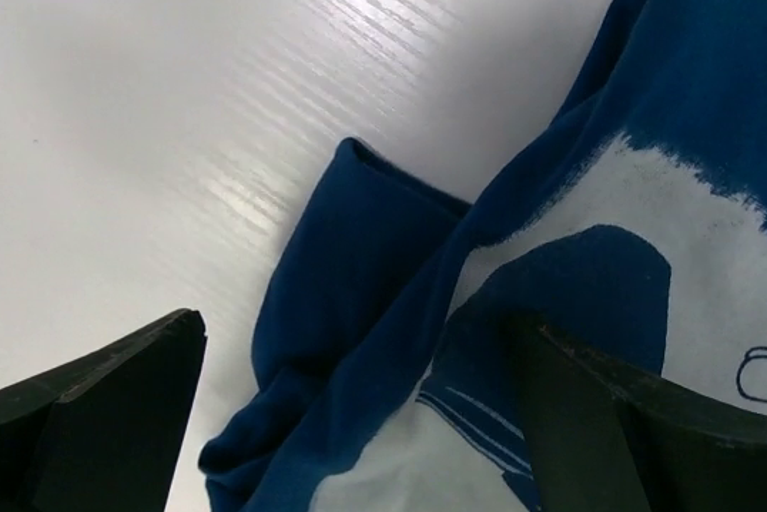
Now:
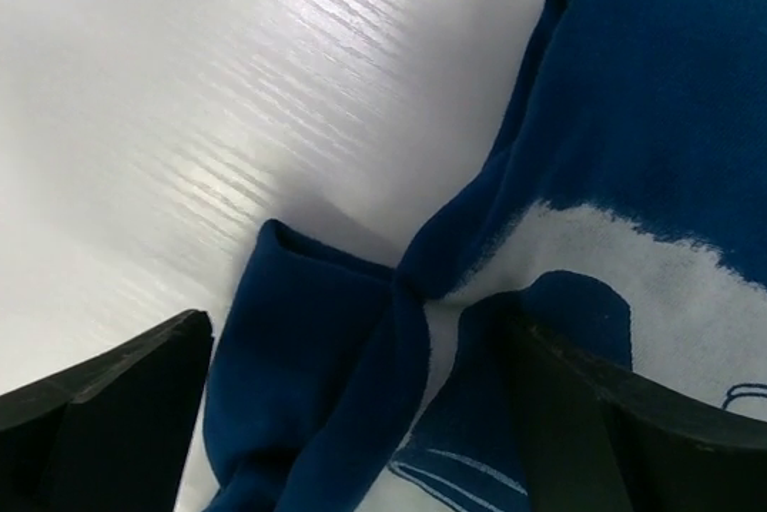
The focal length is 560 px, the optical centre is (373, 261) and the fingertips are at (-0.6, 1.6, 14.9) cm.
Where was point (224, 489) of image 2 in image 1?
[263, 392]
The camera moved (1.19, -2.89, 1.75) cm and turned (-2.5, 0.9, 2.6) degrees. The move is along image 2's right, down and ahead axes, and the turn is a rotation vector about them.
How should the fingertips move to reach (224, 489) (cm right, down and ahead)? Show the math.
Match in image 1: (263, 392)
Lens distortion: small
With the camera's turn undone = (263, 392) rotated by (2.5, -0.9, -2.6) degrees = (260, 372)
Shift in y = 372 − 489 = -117 px
Pixels from centre = 372 − 261 = 111 px
Depth = (focal length × move down − pixels from centre × move ahead) ÷ shift = (560 × (-2.89) − 111 × 1.75) ÷ (-117) = (-1618.4 − 194.25) ÷ (-117) = -1812.65 ÷ (-117) = 15.5 cm
Right of the camera = (x − centre x) × depth ÷ focal length = (224 − 373) × 15.5 ÷ 560 = -4.1 cm
Down from the camera = (y − centre y) × depth ÷ focal length = (489 − 261) × 15.5 ÷ 560 = 6.3 cm
Offset = (right, down, depth) − fingertips = (-4.1, 6.3, 15.5) − (-0.6, 1.6, 14.9) = (-3.5, 4.7, 0.6) cm
Is that point where the fingertips would close? no
